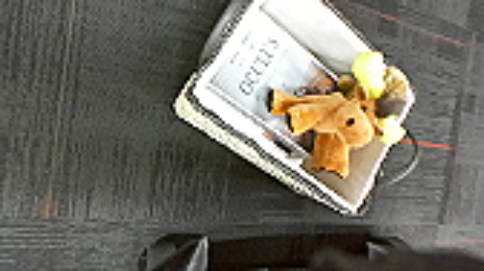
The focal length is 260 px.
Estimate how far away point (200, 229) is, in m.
0.569
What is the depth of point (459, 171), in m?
0.848
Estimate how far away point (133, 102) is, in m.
0.506
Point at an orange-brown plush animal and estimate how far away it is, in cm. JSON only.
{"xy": [338, 116], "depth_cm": 38.9}
